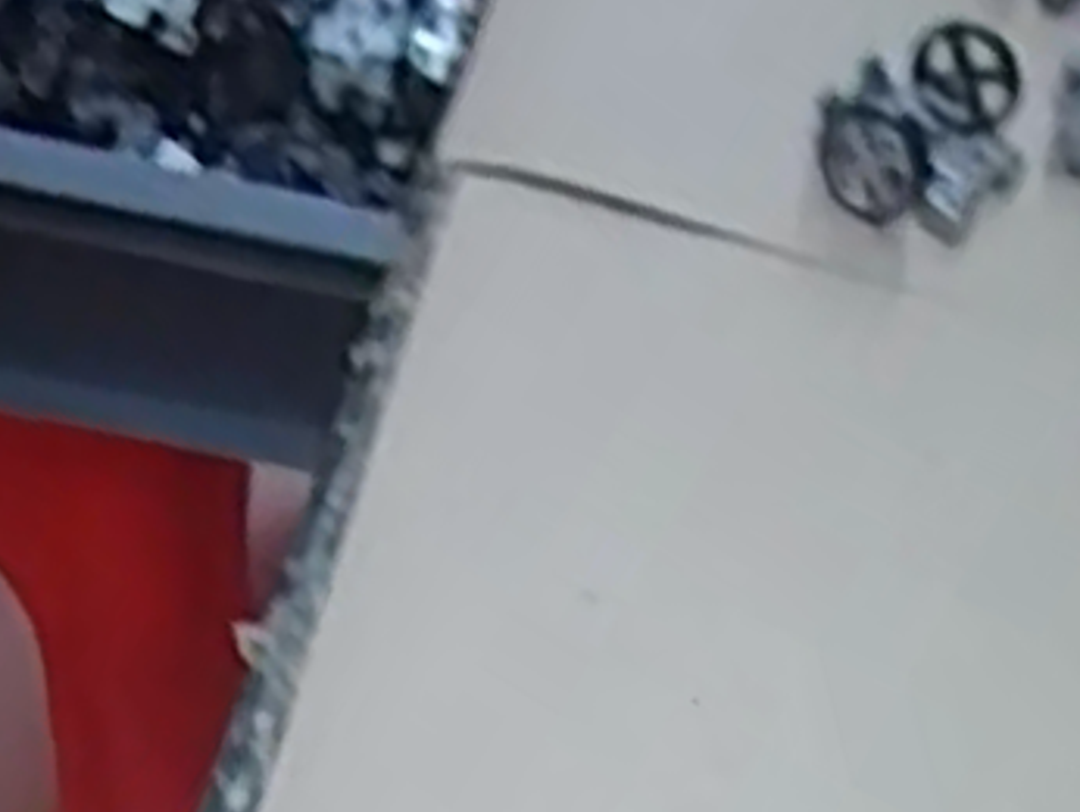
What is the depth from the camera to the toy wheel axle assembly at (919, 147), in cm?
45.5
